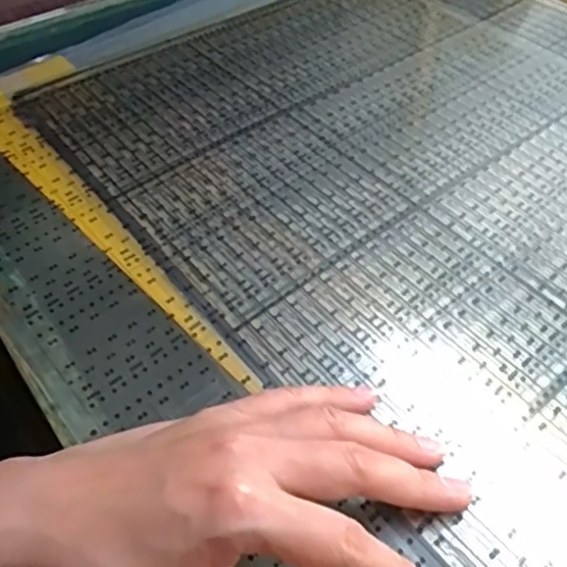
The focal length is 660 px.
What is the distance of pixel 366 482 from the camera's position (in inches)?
9.67

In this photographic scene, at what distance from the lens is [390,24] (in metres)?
0.523

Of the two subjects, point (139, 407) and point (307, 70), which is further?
point (307, 70)

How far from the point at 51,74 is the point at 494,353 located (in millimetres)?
369

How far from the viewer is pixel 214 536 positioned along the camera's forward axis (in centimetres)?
21.6

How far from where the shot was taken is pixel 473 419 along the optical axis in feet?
0.947

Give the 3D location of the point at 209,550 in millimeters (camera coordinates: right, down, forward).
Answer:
(-23, 84, 219)

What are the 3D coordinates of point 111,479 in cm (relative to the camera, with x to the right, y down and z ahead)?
(-6.0, 6.9, 24.2)

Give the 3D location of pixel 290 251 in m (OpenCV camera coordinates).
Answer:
(0.004, -0.018, 0.357)

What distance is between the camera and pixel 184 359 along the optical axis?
0.315 metres

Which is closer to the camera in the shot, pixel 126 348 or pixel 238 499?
pixel 238 499

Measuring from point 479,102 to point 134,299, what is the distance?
27.4 cm

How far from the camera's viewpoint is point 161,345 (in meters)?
0.321

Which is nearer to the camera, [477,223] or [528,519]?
[528,519]

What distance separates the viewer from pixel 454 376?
30.2 cm

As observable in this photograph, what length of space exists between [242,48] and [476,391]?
33.0cm

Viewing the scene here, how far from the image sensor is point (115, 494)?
0.237 m

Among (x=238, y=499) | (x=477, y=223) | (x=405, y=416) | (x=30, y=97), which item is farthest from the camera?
(x=30, y=97)

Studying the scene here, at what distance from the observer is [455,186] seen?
38.9cm

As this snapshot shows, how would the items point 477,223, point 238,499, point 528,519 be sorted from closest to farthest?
point 238,499 < point 528,519 < point 477,223

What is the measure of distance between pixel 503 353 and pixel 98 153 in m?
0.270

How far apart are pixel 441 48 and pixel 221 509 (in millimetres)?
407

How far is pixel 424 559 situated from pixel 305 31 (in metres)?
0.404
